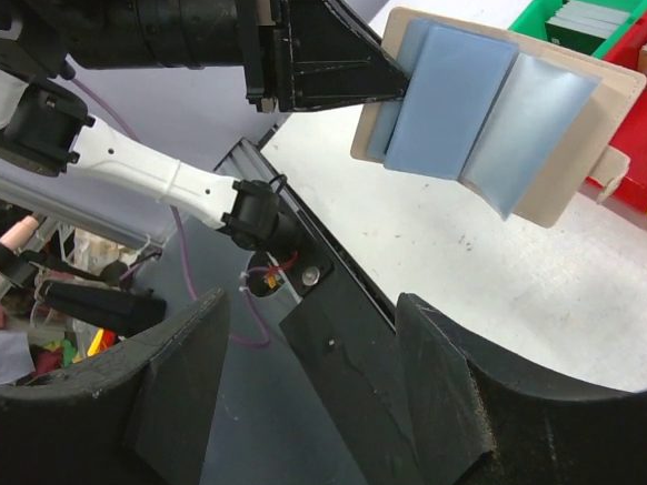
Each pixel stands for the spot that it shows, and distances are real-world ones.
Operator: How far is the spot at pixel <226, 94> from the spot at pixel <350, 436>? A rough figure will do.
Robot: My estimate is 608 millimeters.
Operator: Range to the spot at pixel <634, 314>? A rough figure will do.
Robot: Roughly 414 millimeters from the viewpoint.
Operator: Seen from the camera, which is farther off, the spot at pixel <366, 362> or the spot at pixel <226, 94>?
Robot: That would be the spot at pixel <226, 94>.
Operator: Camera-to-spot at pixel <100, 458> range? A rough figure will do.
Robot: About 62 millimeters.
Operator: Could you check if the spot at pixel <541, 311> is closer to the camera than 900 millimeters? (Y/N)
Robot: Y
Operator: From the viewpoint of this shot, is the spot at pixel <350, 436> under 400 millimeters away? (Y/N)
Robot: N
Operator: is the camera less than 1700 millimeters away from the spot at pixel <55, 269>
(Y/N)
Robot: Y
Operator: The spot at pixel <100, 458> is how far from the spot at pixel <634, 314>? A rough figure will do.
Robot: Roughly 483 millimeters in a straight line.
